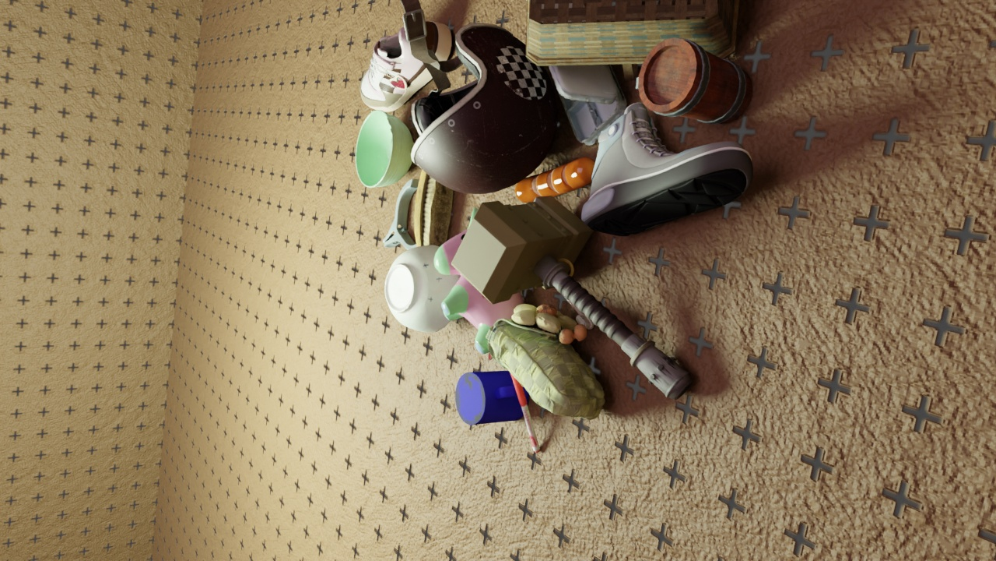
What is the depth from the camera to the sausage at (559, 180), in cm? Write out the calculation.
Edge pixels: (515, 194), (594, 164)
Physical size across the view ≈ 12.2 cm
Size in the image = √((594 - 515)² + (194 - 164)²) = 85 px
Focal length ≈ 710 px
Distance = focal length × physical size / size in the image = 710 × 12.2 / 85 = 101.9 cm
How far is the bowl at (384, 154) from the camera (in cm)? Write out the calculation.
Edge pixels: (379, 110), (379, 187)
Physical size across the view ≈ 15.1 cm
Size in the image = 187 - 110 = 77 px
Distance = focal length × physical size / size in the image = 710 × 15.1 / 77 = 139.2 cm
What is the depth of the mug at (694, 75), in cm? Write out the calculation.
Edge pixels: (637, 80), (751, 80)
Physical size across the view ≈ 13.1 cm
Size in the image = 751 - 637 = 114 px
Distance = focal length × physical size / size in the image = 710 × 13.1 / 114 = 81.6 cm
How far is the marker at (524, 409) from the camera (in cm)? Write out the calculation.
Edge pixels: (515, 378), (537, 452)
Physical size across the view ≈ 11.3 cm
Size in the image = √((537 - 515)² + (452 - 378)²) = 77 px
Distance = focal length × physical size / size in the image = 710 × 11.3 / 77 = 104.2 cm
